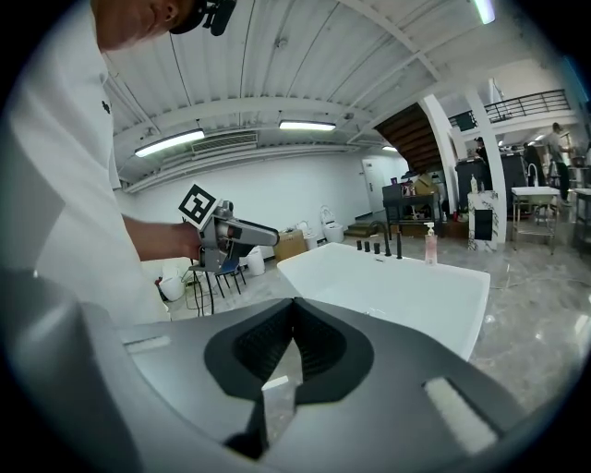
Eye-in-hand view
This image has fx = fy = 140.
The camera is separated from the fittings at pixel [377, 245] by 1.05 m.
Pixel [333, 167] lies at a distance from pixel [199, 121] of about 3.57 m.
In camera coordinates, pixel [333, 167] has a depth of 3.95 m.
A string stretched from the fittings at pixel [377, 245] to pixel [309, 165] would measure 3.30 m.
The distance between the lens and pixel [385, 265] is 0.94 m.
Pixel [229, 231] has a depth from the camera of 0.22 m.
